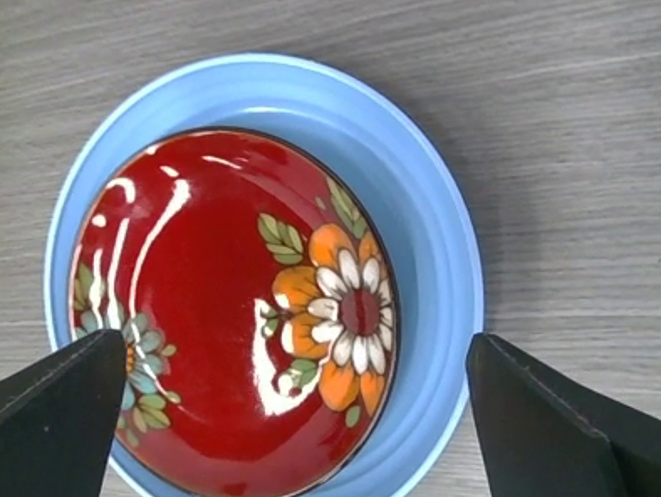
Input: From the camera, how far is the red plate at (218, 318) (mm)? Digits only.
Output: 277
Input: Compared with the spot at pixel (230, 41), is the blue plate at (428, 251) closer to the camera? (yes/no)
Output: yes
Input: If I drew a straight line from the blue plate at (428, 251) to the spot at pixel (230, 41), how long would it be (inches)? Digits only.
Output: 5.1
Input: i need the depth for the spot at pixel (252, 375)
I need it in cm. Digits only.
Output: 27.0
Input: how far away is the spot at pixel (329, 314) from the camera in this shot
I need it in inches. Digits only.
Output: 10.2
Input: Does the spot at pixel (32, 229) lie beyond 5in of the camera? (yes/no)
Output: yes
